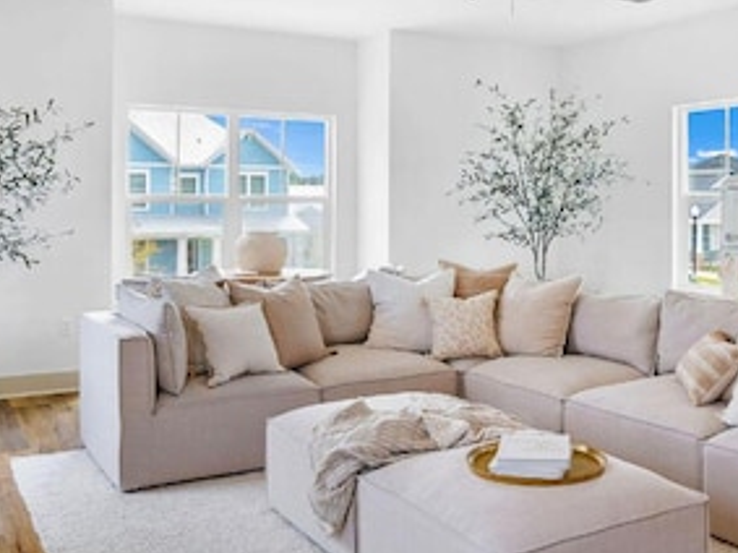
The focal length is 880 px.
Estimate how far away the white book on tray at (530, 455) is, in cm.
264.7
